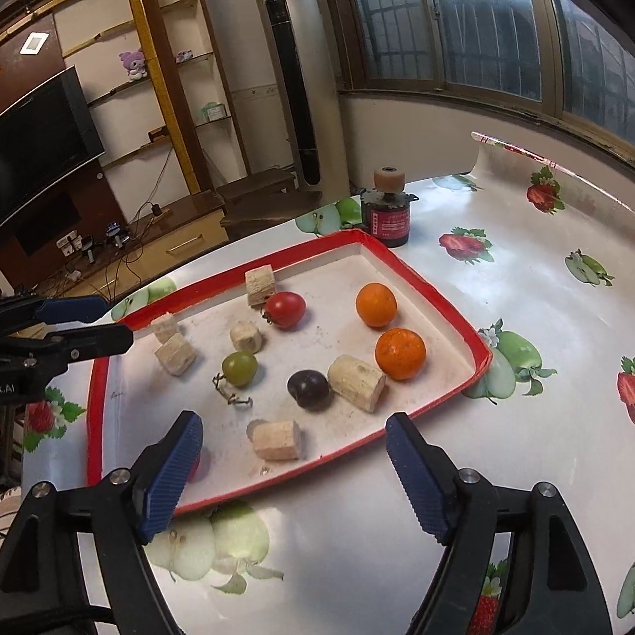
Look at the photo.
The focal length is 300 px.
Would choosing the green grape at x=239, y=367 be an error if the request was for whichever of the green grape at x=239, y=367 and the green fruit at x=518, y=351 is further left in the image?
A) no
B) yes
A
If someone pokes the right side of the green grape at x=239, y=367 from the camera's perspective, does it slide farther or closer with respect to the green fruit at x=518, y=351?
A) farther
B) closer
A
